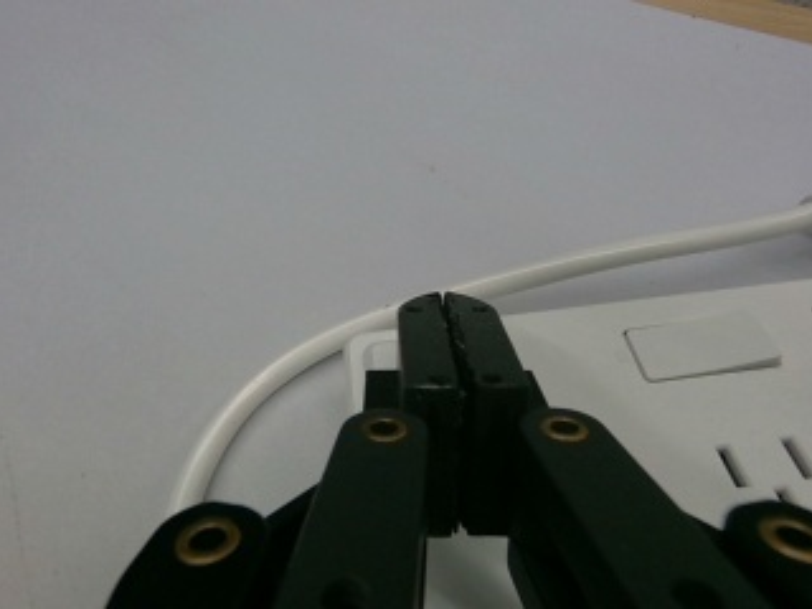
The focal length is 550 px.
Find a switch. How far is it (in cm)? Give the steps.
Position in the image: (721, 343)
Edges: (635, 354), (766, 337)
Span in pixels = √((766 - 635)² + (354 - 337)²) = 132 px
True span ≈ 2.9 cm
Depth = focal length × true span / span in pixels = 550 × 2.9 / 132 = 12.1 cm
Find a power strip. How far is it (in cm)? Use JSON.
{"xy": [798, 425], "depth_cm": 10.6}
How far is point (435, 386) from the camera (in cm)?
7.7
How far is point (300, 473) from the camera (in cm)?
13.0
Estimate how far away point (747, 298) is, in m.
0.127
